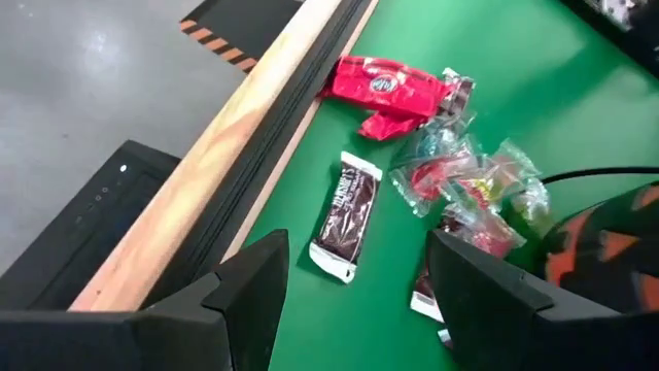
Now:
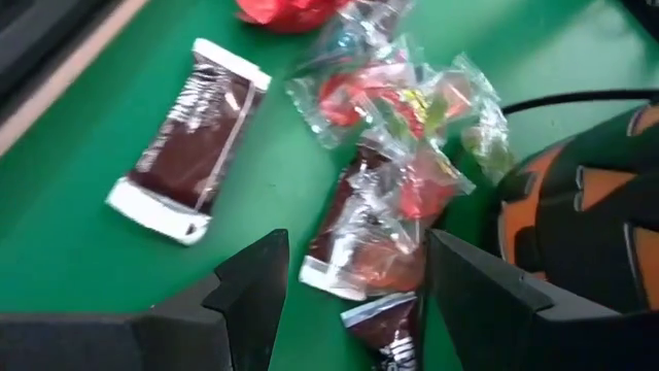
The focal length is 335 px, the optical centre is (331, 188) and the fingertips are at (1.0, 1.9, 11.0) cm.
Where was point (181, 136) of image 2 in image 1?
[340, 216]
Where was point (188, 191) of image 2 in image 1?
[345, 249]
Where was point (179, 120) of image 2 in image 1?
[338, 205]
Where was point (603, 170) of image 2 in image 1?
[618, 233]
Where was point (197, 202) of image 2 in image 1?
[351, 256]
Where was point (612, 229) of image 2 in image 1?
[624, 274]
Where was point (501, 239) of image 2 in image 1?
[549, 280]
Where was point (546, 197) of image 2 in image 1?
[580, 250]
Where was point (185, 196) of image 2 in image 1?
[344, 252]
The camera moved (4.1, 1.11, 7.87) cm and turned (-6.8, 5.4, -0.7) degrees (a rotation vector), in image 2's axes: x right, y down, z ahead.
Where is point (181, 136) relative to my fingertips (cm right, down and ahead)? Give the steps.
In image 1: (340, 216)
Lens distortion: small
Without the rotation = (340, 216) rotated by (6.8, -5.4, 0.7) degrees = (308, 176)
Shift in x = 308 - 181 = 127 px
Pixels from centre = 308 - 331 = -23 px
Depth = (focal length · move right - pixels from centre · move ahead) / shift = (335 · 4.1 - (-23) · 7.87) / 127 = (1373.5 - (-181.01)) / 127 = 1554.51 / 127 = 12.2 cm
Right of the camera = (x - centre x) · depth / focal length = (181 - 331) · 12.2 / 335 = -5.5 cm
Down from the camera = (y - centre y) · depth / focal length = (136 - 188) · 12.2 / 335 = -1.9 cm
From the fingertips = (right, down, depth) - fingertips = (-5.5, -1.9, 12.2) - (1.0, 1.9, 11.0) = (-6.5, -3.8, 1.2) cm
Is that point where the fingertips would close? no
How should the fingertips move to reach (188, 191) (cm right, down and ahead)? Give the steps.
In image 1: (345, 249)
Lens distortion: small
Without the rotation = (345, 249) rotated by (6.8, -5.4, 0.7) degrees = (313, 209)
Shift in x = 313 - 188 = 125 px
Pixels from centre = 313 - 331 = -18 px
Depth = (focal length · move right - pixels from centre · move ahead) / shift = (335 · 4.1 - (-18) · 7.87) / 125 = (1373.5 - (-141.66)) / 125 = 1515.16 / 125 = 12.1 cm
Right of the camera = (x - centre x) · depth / focal length = (188 - 331) · 12.1 / 335 = -5.2 cm
Down from the camera = (y - centre y) · depth / focal length = (191 - 188) · 12.1 / 335 = 0.1 cm
From the fingertips = (right, down, depth) - fingertips = (-5.2, 0.1, 12.1) - (1.0, 1.9, 11.0) = (-6.2, -1.8, 1.1) cm
Is that point where the fingertips would close? no
